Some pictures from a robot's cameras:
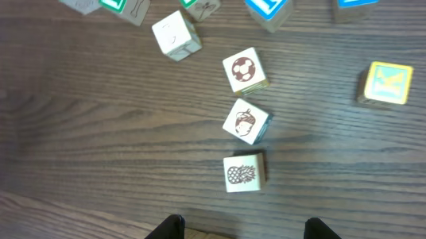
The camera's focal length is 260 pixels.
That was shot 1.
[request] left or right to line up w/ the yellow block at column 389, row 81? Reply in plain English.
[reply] Right, I think.
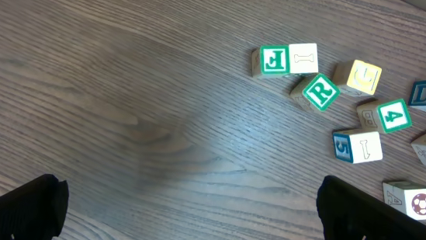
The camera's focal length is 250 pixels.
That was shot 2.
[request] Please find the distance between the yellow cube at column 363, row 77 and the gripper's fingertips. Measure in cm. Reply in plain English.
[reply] 25.5 cm, roughly.
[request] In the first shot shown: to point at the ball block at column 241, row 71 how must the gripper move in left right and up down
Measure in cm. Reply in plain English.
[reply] Just 1.0 cm left and 3.0 cm up.
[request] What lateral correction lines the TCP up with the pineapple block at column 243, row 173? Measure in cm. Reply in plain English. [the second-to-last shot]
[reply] Maybe 0.8 cm left.
